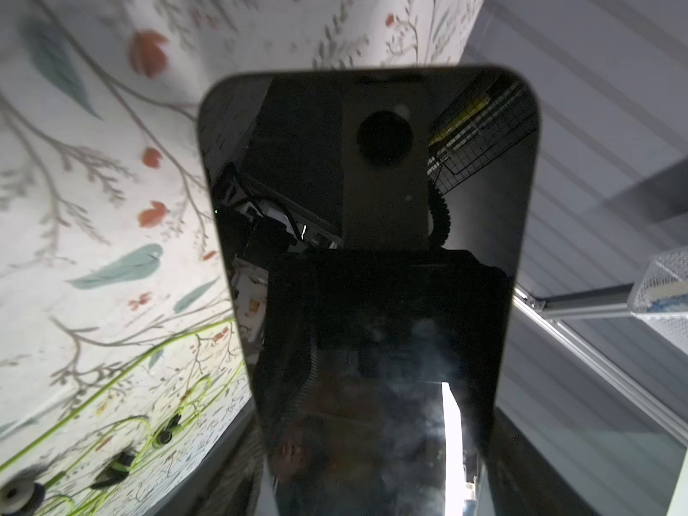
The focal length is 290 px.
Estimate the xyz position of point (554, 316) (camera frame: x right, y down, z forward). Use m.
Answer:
(0.504, 0.131, 0.647)

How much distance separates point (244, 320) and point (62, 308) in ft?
0.287

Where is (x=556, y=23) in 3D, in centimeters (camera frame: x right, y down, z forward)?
(22.4, -23.2, 28.4)

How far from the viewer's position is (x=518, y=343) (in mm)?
716

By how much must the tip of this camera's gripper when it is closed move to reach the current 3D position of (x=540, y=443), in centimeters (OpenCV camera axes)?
(47.0, 37.4, 56.7)

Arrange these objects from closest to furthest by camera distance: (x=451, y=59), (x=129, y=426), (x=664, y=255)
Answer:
1. (x=129, y=426)
2. (x=451, y=59)
3. (x=664, y=255)

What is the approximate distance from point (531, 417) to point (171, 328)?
819 millimetres

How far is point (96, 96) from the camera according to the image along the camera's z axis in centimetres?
8.1

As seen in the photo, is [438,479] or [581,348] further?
[581,348]

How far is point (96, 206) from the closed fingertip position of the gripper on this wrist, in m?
0.110

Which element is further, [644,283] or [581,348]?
[581,348]

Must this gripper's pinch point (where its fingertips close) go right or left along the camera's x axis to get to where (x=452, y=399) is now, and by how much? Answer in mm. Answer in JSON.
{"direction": "right", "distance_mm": 19}

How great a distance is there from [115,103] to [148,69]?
0.013 meters

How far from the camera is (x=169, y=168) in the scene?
11.3 centimetres

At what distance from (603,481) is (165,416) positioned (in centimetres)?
94.9

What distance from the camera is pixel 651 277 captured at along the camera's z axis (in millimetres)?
338

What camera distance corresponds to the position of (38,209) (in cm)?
8.8

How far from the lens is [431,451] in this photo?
7.9 centimetres

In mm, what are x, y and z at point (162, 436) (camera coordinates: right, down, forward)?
(-163, 151, 279)

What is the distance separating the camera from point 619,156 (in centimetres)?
32.8

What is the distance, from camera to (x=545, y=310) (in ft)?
2.188

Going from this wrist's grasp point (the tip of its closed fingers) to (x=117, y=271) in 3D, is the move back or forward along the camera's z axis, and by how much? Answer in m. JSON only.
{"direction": "forward", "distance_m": 0.030}

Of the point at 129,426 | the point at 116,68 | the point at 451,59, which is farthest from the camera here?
the point at 451,59

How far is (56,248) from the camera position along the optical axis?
0.099 m

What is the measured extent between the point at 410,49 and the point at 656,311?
376mm

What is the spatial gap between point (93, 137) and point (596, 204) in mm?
544

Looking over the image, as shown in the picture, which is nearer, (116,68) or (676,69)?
(116,68)
